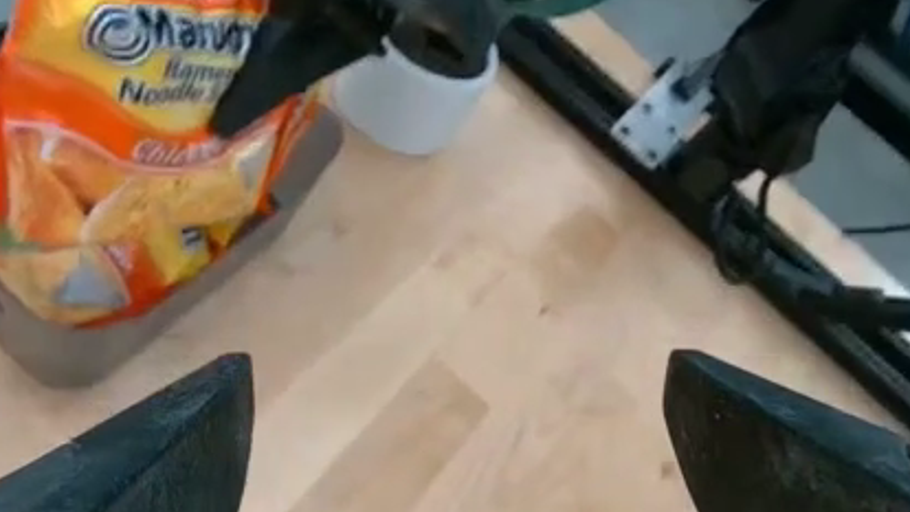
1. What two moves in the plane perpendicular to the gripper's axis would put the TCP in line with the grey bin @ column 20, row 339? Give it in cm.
left: 17.8 / down: 8.2
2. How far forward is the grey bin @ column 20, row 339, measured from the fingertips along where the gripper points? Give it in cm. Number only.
18.7
